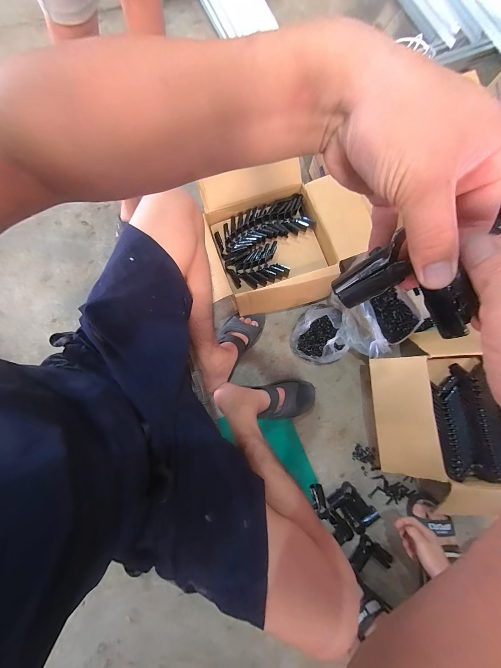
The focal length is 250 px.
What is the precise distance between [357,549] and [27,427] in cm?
82.6

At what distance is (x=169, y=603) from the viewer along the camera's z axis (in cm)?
66.9

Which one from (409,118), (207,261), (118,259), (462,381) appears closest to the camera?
(409,118)

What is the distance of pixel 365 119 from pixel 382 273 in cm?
9.5

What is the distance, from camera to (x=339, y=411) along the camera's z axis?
75.1 centimetres

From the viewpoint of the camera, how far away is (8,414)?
8.31 inches

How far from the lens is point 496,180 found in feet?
0.497

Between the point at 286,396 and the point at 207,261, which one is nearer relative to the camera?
the point at 207,261

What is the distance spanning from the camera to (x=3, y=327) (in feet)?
2.596

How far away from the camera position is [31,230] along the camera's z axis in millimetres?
920

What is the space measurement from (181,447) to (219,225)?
0.643m

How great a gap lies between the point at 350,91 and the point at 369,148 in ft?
0.097

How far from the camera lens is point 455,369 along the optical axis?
0.697m

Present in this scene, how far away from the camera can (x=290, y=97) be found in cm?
14.8

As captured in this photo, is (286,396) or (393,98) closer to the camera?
(393,98)

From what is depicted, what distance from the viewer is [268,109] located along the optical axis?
0.156 m

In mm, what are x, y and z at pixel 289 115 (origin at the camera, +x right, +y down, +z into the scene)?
(25, -137, 156)

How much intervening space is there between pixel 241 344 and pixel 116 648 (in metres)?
0.877

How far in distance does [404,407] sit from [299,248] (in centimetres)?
53.3

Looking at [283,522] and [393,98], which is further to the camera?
[283,522]

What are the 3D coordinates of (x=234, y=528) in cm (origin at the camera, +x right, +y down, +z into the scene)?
(-2.4, 29.6, 37.9)

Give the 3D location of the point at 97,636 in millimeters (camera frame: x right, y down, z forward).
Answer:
(-414, 820, 673)

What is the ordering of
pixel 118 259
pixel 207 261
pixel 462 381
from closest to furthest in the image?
1. pixel 118 259
2. pixel 207 261
3. pixel 462 381
